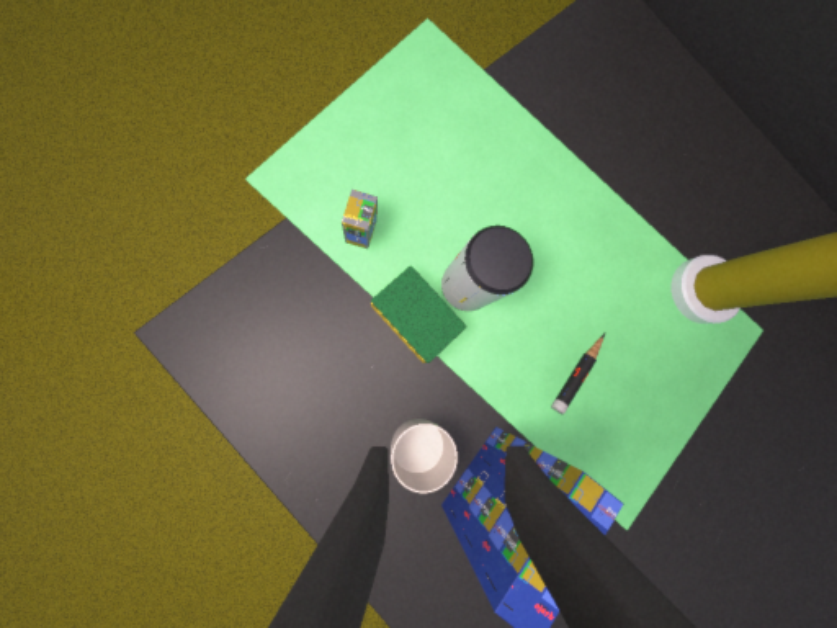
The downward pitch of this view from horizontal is 80°.
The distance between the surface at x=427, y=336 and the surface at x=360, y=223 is 5 inches.
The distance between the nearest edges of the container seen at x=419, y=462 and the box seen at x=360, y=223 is 8 inches.
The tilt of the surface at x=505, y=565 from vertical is 0°.
